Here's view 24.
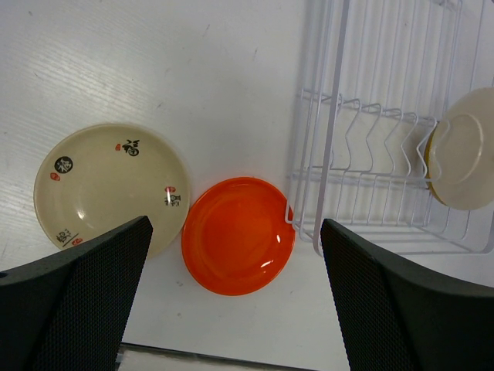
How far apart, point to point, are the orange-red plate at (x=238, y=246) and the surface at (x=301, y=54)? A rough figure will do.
0.26 meters.

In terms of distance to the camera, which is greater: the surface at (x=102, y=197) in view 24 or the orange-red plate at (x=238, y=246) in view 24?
The orange-red plate at (x=238, y=246) in view 24.

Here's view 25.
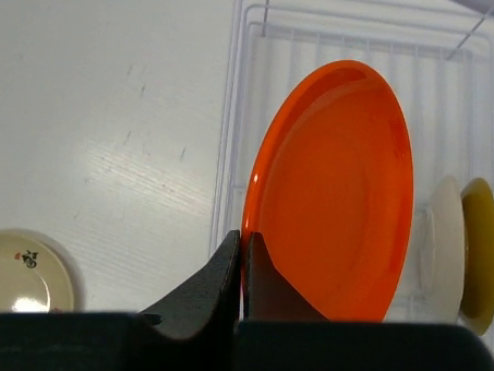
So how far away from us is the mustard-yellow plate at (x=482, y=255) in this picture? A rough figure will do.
0.34 meters.

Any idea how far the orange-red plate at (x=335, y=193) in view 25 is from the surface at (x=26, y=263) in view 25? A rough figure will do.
0.37 meters.

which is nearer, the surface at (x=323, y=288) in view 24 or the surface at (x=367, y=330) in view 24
The surface at (x=367, y=330) in view 24.

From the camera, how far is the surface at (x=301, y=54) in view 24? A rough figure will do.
0.39 meters.

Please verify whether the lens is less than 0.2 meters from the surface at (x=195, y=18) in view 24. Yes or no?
No.

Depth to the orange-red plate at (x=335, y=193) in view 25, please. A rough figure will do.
0.21 meters.

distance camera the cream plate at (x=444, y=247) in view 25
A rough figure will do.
0.35 meters.

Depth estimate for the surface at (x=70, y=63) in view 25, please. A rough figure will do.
0.50 meters.

